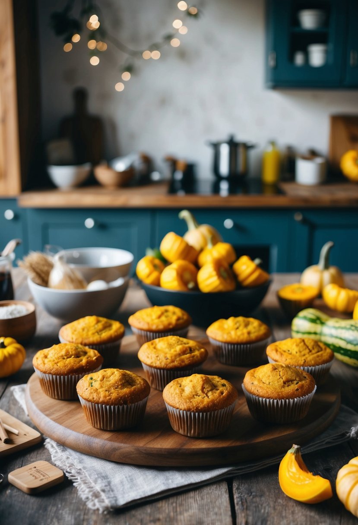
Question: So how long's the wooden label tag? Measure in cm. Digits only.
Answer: 5.0

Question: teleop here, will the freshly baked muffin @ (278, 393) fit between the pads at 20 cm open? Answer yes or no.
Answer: yes

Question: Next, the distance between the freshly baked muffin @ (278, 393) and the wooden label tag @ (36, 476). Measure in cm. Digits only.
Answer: 25.1

